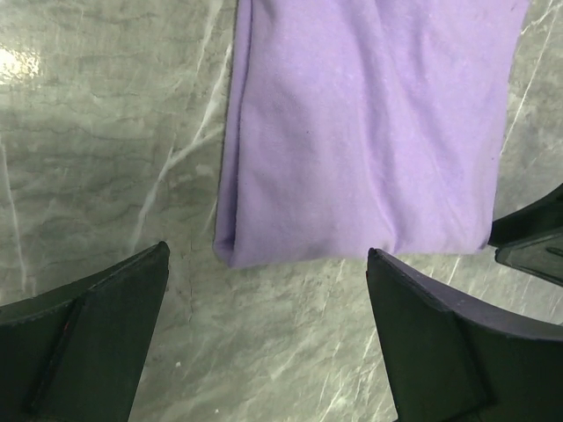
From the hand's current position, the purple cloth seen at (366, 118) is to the right.
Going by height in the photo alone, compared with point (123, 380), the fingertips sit higher.
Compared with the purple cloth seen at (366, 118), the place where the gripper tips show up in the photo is lower.
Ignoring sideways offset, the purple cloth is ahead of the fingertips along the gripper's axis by 3 in.
